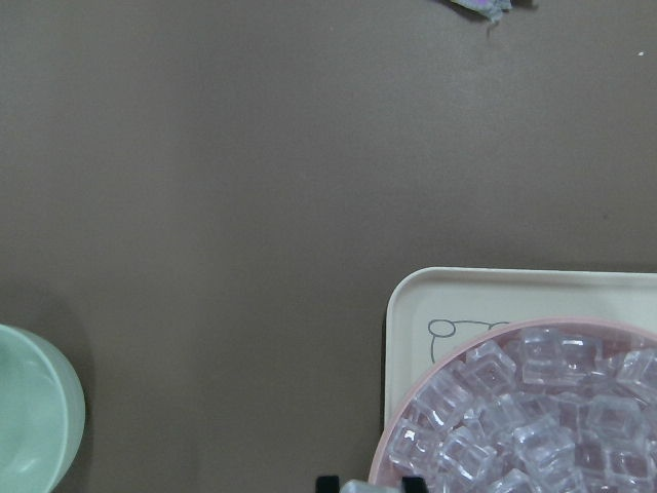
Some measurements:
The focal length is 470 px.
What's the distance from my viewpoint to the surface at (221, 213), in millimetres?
354
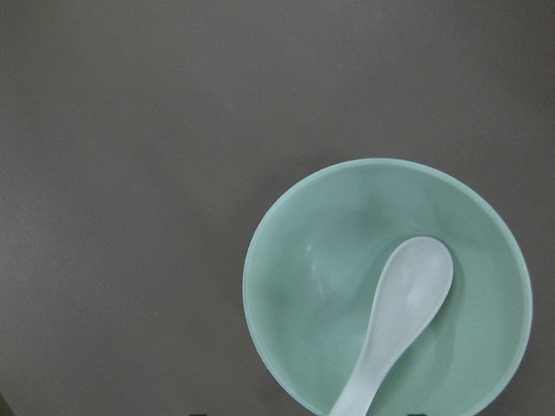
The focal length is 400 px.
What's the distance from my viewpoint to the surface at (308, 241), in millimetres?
236
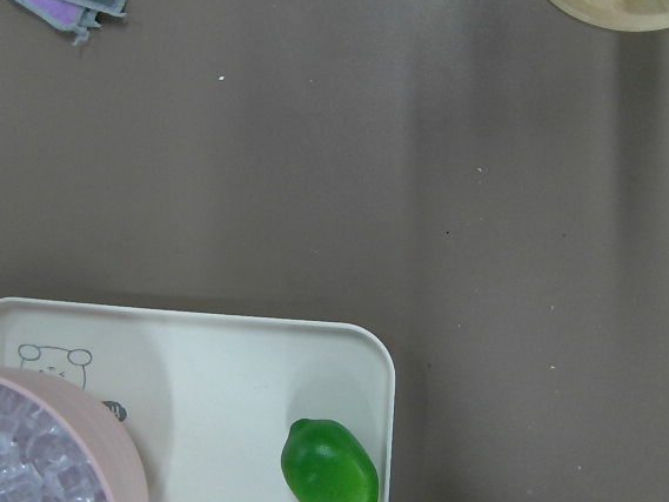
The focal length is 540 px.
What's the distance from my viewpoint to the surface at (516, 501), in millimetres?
341
